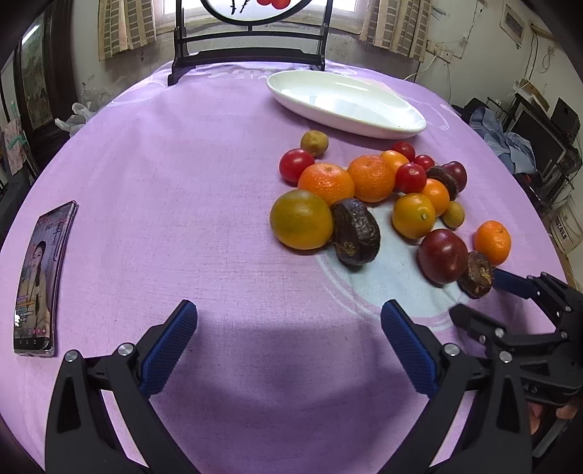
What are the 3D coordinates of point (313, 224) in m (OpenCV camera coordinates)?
(0.015, -0.010, 0.133)

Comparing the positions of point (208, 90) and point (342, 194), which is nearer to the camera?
point (342, 194)

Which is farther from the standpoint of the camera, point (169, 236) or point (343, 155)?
point (343, 155)

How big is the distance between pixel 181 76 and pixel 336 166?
50.4 cm

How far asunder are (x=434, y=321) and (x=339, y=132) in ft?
0.765

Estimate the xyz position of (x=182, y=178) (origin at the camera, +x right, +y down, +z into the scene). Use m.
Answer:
(-0.097, -0.056, 0.183)

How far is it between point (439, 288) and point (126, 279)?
0.233 metres

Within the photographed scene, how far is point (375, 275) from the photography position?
147 mm

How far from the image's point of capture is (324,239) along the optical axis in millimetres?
139

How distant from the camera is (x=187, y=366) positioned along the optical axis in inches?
4.05

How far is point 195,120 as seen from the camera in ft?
0.808

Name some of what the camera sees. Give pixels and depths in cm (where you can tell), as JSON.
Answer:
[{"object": "purple cloth", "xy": [182, 182], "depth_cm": 18.0}, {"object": "phone", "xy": [42, 276]}]

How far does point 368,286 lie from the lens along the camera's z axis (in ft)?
0.464

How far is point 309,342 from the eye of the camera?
0.390 feet

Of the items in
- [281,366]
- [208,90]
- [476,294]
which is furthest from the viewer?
[208,90]

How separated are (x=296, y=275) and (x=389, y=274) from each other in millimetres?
68

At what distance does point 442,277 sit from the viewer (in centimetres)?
12.9

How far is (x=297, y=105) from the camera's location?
227 millimetres
